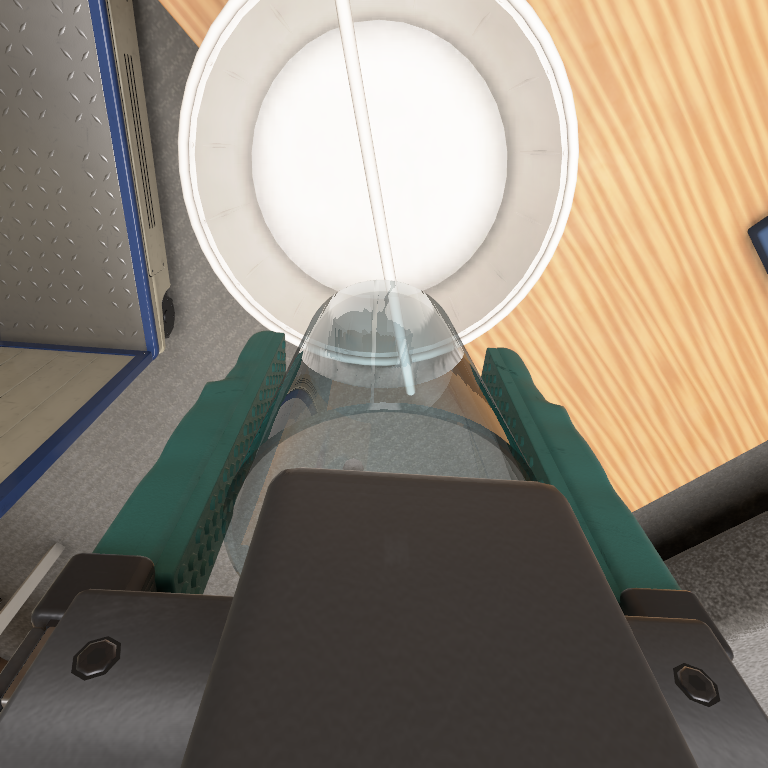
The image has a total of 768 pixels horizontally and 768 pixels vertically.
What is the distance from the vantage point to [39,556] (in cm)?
145.3

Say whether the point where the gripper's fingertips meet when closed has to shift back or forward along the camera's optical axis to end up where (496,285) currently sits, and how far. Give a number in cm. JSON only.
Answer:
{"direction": "forward", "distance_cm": 39.0}

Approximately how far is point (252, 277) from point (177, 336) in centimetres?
65.3

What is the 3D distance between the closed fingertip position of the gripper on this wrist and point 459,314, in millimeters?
424

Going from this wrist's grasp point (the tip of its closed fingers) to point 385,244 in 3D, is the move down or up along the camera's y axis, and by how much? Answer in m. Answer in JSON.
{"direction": "up", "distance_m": 0.105}

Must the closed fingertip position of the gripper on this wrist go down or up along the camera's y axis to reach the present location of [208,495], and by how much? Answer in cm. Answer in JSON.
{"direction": "down", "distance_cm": 2.9}

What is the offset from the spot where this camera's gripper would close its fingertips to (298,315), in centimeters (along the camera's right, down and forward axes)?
(-10.1, -7.3, 40.5)

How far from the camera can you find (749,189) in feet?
1.94

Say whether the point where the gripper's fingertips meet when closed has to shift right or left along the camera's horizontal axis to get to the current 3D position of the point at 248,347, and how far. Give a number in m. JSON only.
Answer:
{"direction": "left", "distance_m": 0.042}

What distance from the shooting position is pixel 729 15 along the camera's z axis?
1.671 feet

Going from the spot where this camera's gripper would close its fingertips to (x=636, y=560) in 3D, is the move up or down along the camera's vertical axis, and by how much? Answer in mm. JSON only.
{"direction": "down", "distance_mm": 39}

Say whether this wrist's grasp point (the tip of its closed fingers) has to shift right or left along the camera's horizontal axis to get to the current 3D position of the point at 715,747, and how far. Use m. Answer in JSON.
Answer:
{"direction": "right", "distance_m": 0.034}

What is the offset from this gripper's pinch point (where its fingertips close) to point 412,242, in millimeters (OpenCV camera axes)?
(36, -172, 447)

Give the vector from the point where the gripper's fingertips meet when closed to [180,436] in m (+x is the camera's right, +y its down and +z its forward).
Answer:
(-0.045, 0.019, -0.063)

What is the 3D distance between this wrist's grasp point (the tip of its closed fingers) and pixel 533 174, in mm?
447

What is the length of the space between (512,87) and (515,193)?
0.353ft

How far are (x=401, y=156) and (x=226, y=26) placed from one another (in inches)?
8.75

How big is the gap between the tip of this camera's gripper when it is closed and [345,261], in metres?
0.48

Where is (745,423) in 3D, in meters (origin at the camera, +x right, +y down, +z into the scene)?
(0.560, 0.061, 0.752)

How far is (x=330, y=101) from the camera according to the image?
54.2 centimetres
